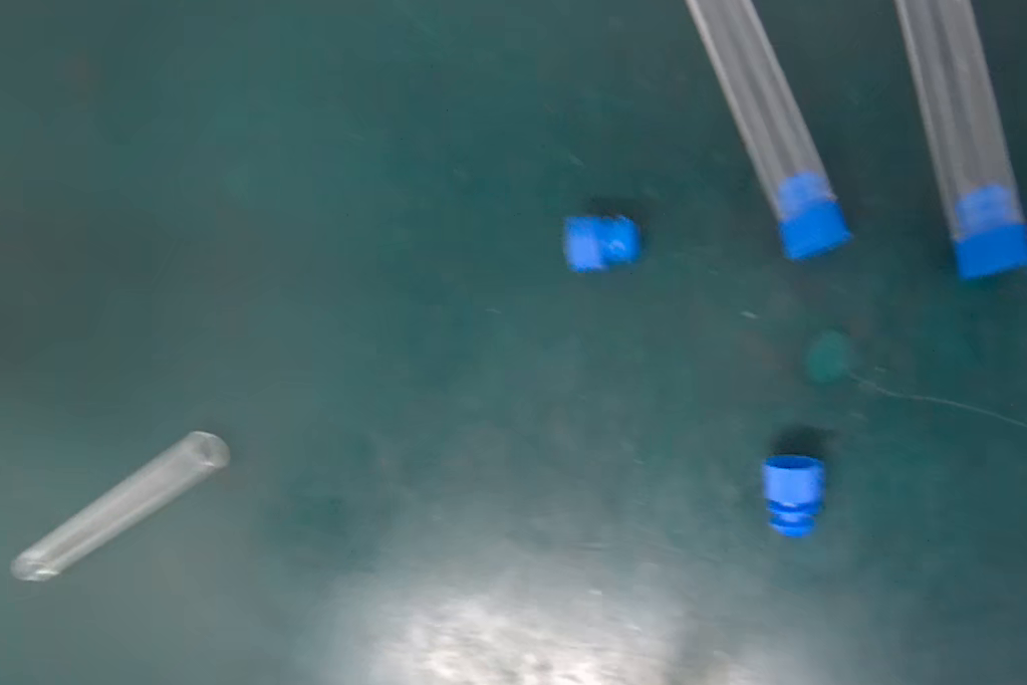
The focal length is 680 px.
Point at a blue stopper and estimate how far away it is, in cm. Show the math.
Pixel: (790, 472)
Opposite edges: (793, 455), (793, 536)
Apparent size = 536 − 455 = 81 px
True size ≈ 2.3 cm
Depth = focal length × true size ÷ apparent size = 680 × 2.3 ÷ 81 = 19.3 cm
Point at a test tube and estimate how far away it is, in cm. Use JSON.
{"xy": [750, 74], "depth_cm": 20.3}
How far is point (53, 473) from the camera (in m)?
0.353
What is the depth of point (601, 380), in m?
0.230
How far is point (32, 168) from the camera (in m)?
0.340
